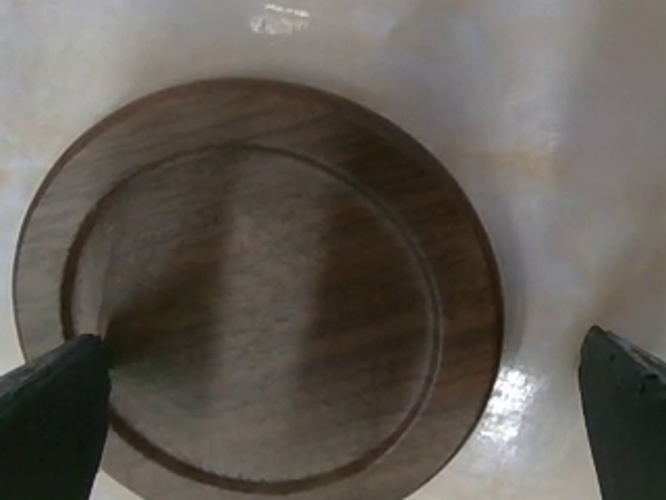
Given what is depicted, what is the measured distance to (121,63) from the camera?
14.0 cm

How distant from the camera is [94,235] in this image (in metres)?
0.151

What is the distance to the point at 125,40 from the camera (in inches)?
5.45

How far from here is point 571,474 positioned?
15.9 centimetres

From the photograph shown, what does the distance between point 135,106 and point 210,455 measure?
2.73 inches

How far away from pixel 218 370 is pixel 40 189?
0.152 feet

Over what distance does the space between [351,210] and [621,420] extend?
0.186ft

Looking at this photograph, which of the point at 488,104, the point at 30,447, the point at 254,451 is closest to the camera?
the point at 30,447

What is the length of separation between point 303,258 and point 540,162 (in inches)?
1.78

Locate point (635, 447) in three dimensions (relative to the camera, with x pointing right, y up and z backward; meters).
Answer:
(0.045, -0.029, -0.118)

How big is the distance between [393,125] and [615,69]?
3.8 centimetres

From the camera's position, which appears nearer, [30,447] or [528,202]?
[30,447]

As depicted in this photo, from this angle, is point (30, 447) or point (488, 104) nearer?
point (30, 447)

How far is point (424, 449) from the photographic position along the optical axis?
159 millimetres

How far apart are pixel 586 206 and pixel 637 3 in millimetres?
35

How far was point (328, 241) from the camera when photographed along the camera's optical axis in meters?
0.147

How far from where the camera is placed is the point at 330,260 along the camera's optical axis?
0.148 m

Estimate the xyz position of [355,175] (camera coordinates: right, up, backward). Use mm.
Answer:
(4, 13, -142)

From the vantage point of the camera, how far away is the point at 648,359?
0.124 m

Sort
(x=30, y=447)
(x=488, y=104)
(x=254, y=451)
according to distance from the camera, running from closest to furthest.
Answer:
(x=30, y=447) < (x=488, y=104) < (x=254, y=451)

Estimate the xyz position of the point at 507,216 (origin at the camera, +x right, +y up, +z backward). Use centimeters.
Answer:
(3.1, 0.6, -14.2)

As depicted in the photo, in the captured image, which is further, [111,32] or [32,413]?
[111,32]

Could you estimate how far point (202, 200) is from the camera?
0.146m
